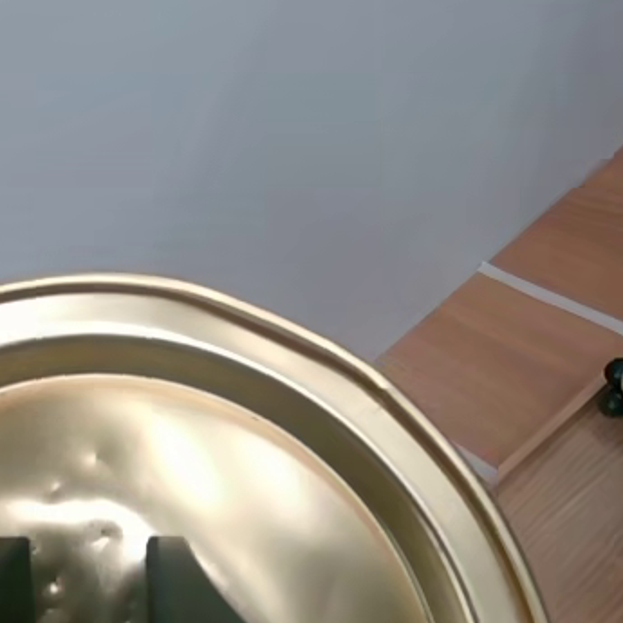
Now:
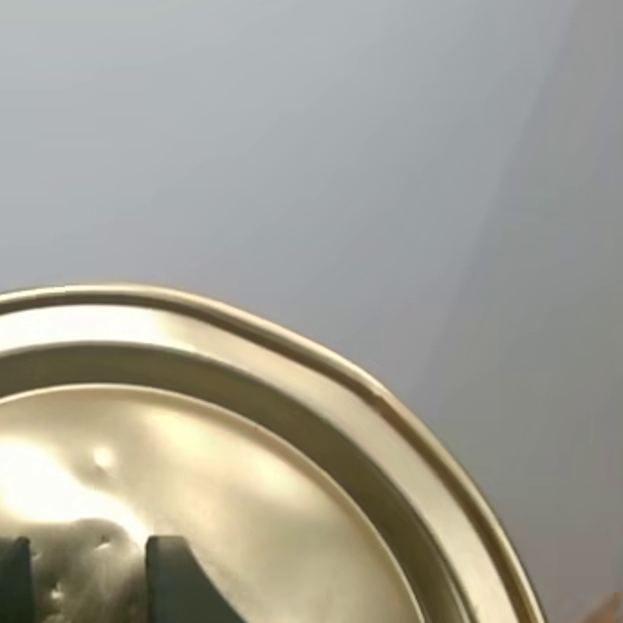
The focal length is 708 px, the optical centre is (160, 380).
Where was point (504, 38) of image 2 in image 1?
out of view
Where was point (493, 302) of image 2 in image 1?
out of view
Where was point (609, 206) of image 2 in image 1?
out of view
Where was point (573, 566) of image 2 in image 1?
[420, 264]
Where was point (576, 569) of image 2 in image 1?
[423, 269]
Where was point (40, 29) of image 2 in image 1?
out of view
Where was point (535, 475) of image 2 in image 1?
[400, 147]
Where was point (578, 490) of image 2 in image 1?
[441, 171]
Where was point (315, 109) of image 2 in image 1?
out of view
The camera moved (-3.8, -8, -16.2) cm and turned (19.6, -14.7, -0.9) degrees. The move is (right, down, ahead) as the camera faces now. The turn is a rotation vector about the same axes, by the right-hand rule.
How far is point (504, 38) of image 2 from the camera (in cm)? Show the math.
Match in image 1: out of view, so can't triangulate
Depth by eye: about 55.0 cm
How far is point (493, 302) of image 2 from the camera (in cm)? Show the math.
Match in image 1: out of view, so can't triangulate
Depth by eye: about 57.7 cm
